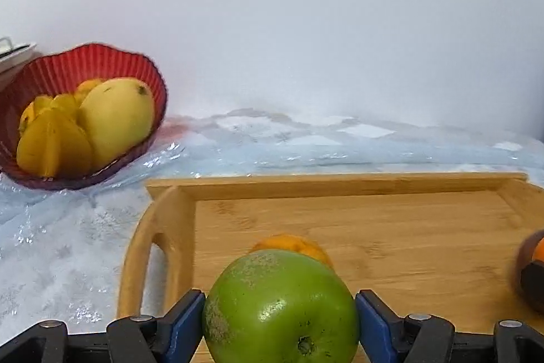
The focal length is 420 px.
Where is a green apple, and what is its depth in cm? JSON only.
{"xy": [280, 314], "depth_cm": 12.1}
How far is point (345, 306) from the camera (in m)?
0.13
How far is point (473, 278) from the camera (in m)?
0.28
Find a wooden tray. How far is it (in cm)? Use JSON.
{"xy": [434, 242], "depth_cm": 31.2}
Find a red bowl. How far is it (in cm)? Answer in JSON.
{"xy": [58, 74], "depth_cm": 45.8}
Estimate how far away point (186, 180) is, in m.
0.34
